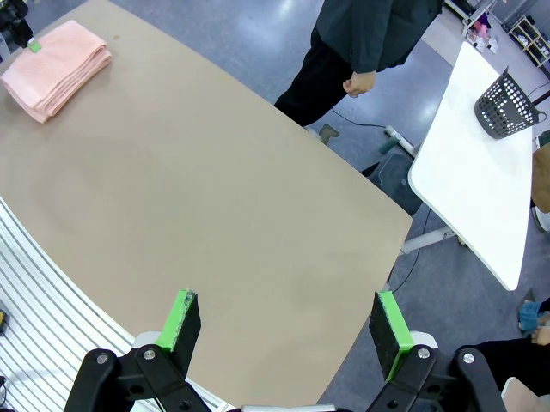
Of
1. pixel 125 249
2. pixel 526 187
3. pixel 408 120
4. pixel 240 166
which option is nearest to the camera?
pixel 125 249

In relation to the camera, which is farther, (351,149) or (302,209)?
(351,149)

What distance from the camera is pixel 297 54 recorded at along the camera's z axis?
2030 mm

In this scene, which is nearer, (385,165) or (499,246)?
(499,246)

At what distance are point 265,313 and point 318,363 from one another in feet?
0.50

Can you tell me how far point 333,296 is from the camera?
62.9 centimetres

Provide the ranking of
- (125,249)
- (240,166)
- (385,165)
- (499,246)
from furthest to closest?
(385,165)
(499,246)
(240,166)
(125,249)

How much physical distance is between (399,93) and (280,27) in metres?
1.05

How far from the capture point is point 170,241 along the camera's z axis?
57.4cm

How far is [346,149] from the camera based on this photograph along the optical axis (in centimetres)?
186.2

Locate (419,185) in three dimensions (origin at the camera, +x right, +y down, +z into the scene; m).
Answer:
(0.405, -0.072, 0.810)

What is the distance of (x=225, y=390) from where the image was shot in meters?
0.51

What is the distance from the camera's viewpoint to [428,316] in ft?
5.47

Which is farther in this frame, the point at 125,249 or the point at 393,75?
the point at 393,75

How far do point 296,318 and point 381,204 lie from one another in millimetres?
348

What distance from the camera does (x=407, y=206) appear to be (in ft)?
4.42

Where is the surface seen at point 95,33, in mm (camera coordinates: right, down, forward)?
(-511, -503, 670)

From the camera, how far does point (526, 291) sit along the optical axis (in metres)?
2.02

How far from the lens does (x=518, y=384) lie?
0.82 m

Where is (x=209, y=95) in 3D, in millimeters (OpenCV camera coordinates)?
(-161, -278, 698)

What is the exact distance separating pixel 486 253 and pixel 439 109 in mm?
524

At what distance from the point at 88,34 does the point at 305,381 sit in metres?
0.97

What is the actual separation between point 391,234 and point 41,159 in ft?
2.74
